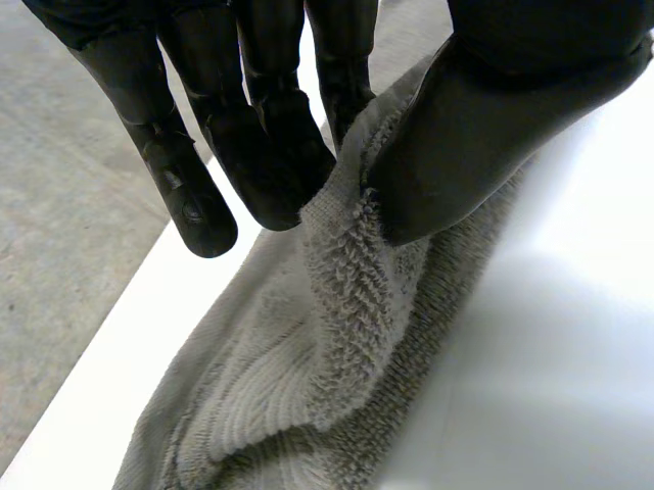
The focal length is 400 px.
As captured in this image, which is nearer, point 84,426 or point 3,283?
point 84,426

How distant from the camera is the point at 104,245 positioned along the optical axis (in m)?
0.560

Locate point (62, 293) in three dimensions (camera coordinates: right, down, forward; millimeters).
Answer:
(-348, 59, 522)

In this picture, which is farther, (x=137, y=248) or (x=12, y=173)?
(x=137, y=248)

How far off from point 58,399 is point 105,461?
8.15 inches

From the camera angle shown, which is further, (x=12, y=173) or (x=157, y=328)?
(x=12, y=173)

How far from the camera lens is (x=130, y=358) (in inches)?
16.70

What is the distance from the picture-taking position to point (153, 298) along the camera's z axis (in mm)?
481

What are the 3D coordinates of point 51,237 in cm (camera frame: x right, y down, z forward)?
(-36.1, -1.4, 51.9)

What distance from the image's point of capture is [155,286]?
0.498 metres

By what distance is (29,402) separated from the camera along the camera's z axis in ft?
1.602

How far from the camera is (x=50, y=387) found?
502mm

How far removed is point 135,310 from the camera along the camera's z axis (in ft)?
1.619

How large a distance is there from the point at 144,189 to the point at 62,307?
199mm

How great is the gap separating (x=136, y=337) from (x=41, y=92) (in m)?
0.357

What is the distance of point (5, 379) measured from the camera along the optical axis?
47.6cm

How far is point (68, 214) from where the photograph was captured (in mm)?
535

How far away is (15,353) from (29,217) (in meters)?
0.169

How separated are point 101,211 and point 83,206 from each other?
2.3 cm

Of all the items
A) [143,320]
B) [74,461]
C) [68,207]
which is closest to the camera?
[74,461]

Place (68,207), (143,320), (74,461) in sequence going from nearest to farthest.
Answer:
1. (74,461)
2. (143,320)
3. (68,207)

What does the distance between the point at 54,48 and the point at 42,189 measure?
0.198 meters

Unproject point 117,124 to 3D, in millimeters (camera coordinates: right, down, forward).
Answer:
(-310, -183, 585)
